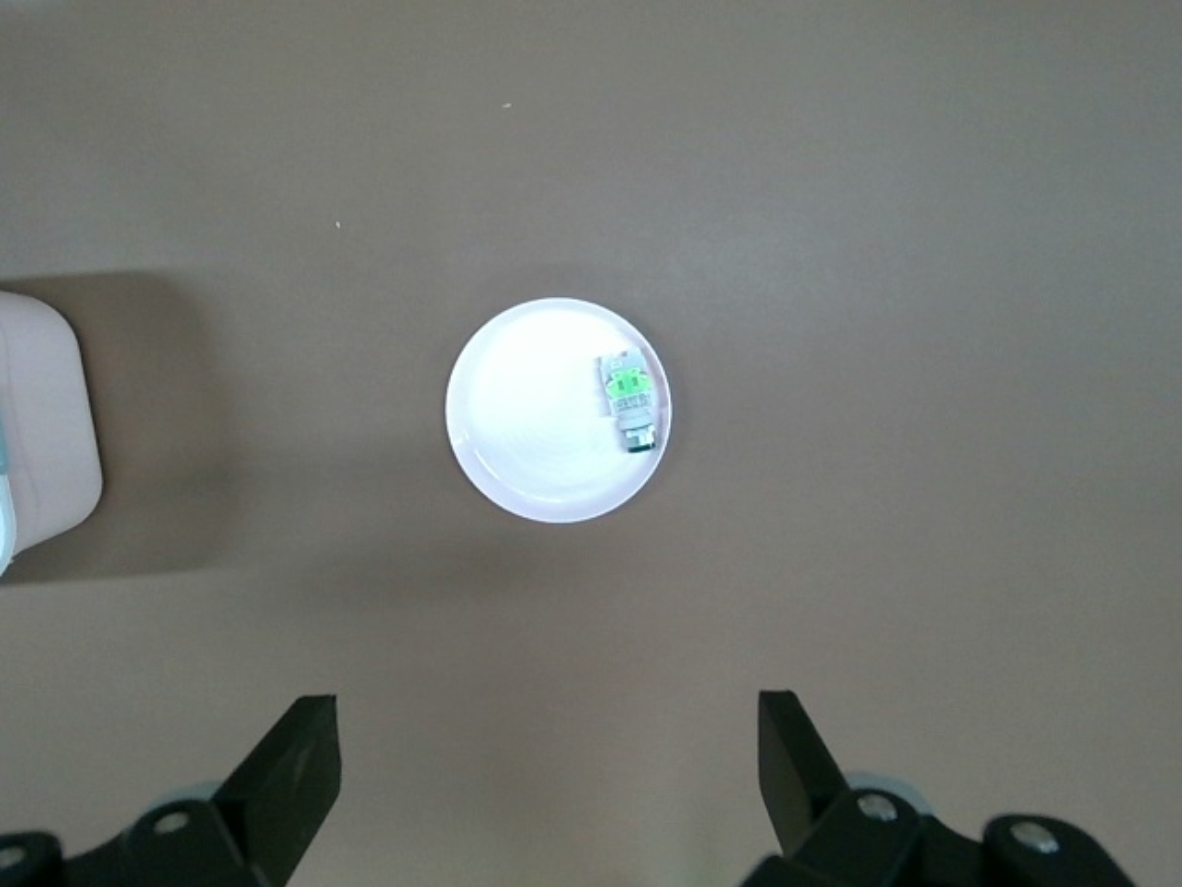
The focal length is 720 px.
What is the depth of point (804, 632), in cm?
62.8
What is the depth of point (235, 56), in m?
0.563
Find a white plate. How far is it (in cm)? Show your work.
Position in the image: (527, 416)
Opposite edges: (446, 411), (673, 411)
Apparent size = 673 - 446 = 227 px
Physical size ~ 18.6 cm
Depth = focal length * physical size / apparent size = 720 * 18.6 / 227 = 59.0 cm
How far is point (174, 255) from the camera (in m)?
0.584
